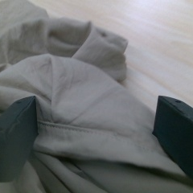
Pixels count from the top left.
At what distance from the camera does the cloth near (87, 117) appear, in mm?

113 mm or so.

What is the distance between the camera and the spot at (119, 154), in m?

It's about 0.099 m away.

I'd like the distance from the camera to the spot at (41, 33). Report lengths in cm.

I'd estimate 17.1 cm.

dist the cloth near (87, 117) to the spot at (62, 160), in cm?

About 3.3 cm.

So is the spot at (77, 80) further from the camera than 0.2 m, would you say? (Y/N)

N.

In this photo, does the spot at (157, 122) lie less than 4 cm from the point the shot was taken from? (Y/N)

N.

